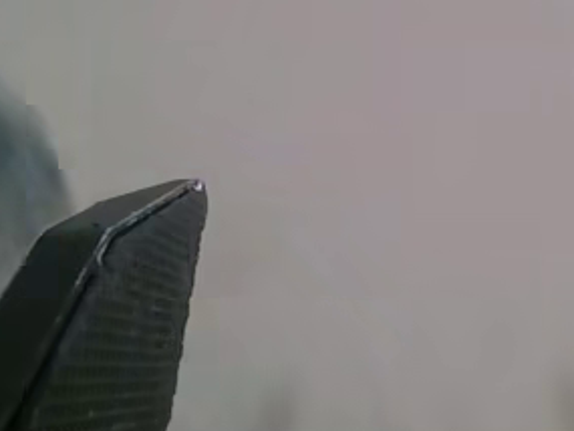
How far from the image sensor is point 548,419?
213 mm

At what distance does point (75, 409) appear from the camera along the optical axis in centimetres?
7.0

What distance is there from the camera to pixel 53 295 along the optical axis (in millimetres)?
72

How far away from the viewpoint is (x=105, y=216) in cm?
8.6

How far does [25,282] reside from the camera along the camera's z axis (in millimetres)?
74

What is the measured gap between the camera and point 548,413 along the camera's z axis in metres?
0.215

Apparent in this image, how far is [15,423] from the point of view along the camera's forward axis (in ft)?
0.207

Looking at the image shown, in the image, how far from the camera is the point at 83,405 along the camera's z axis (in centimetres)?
7.1

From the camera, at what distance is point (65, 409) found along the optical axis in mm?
68
